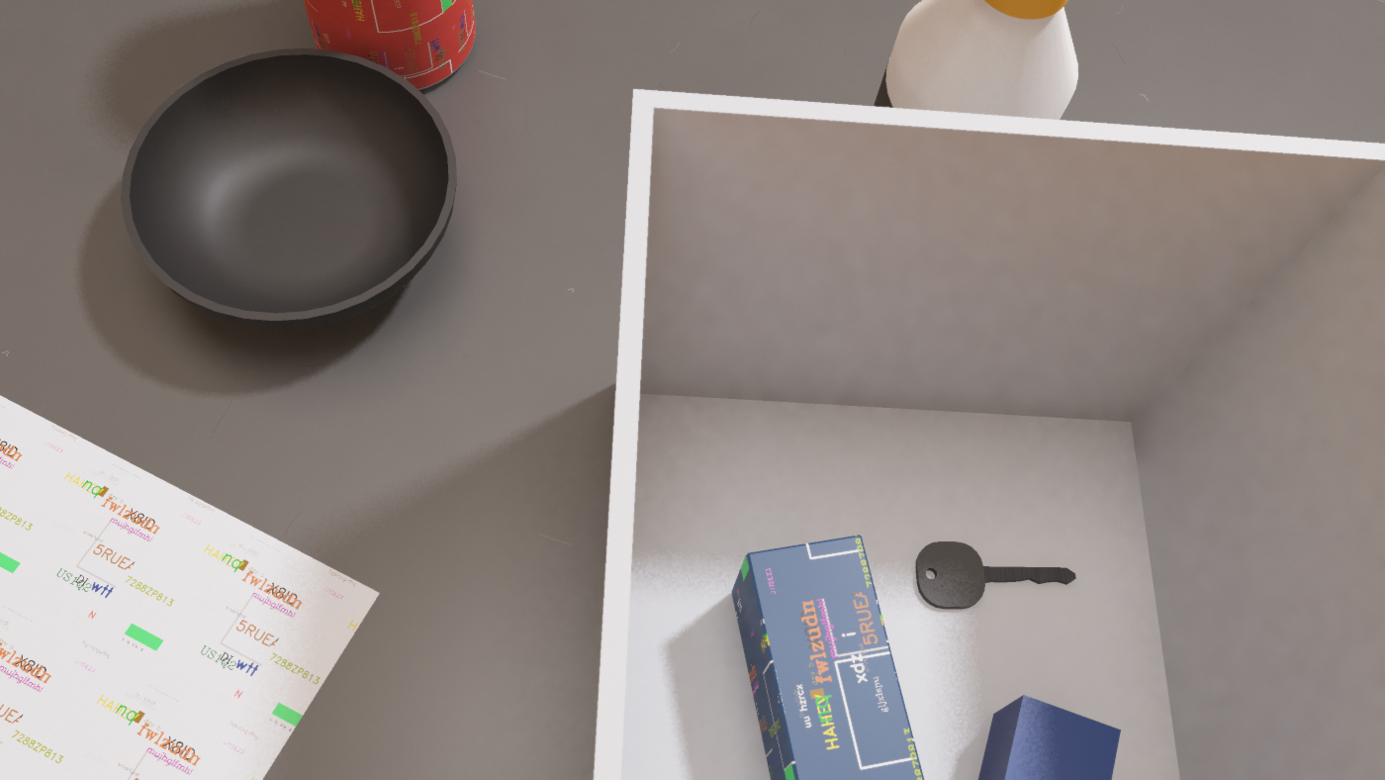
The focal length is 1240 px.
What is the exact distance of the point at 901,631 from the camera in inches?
16.83

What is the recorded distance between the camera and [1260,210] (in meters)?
0.340

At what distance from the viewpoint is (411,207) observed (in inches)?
18.80

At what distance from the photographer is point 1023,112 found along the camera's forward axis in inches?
15.25

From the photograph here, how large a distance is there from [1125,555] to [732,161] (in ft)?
0.730

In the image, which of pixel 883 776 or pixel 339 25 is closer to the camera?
pixel 883 776

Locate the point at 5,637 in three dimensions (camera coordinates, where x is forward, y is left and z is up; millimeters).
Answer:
(405, 224, -81)

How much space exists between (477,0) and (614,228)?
12.8 cm

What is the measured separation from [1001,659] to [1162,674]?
57mm

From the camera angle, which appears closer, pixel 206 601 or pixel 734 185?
pixel 734 185

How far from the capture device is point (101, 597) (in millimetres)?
413

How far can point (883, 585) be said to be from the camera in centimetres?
43.4

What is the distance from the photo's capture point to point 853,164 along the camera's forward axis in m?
0.326

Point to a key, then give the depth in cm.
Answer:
(970, 575), 43.5 cm

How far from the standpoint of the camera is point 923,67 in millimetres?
390

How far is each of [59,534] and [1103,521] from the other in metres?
0.365

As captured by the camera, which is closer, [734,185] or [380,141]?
[734,185]

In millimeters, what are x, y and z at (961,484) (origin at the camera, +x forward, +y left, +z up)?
(453, -98, -34)
